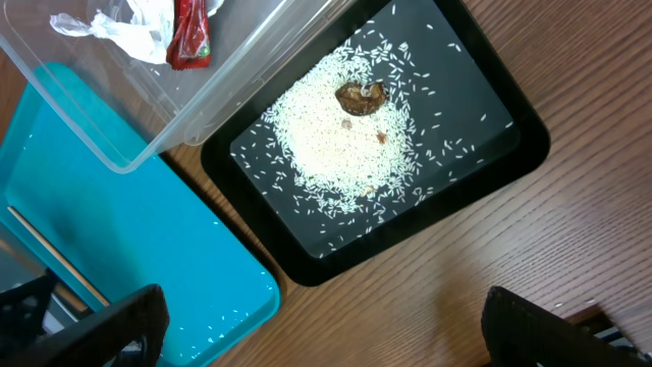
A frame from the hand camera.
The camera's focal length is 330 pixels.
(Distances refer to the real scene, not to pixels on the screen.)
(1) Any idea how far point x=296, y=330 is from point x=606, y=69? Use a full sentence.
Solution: In the real scene, point x=296, y=330 and point x=606, y=69 are separated by 41.6 cm, point to point.
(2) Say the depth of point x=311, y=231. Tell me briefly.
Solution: From the lens, point x=311, y=231 is about 37.2 cm away.
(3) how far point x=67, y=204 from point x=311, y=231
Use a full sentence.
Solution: The direct distance between point x=67, y=204 and point x=311, y=231 works out to 36.3 cm.
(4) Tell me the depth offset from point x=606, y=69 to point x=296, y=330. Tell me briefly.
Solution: The range offset of point x=296, y=330 beyond point x=606, y=69 is 17.6 cm.
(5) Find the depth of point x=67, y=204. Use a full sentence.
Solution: In this image, the depth of point x=67, y=204 is roughly 46.5 cm.
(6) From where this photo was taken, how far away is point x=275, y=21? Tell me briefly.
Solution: Measured from the camera, point x=275, y=21 is 21.6 cm away.
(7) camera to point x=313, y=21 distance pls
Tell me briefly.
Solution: Along the camera's viewing axis, point x=313, y=21 is 29.6 cm out.
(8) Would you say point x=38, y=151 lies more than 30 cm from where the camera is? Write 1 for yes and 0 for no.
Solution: 1
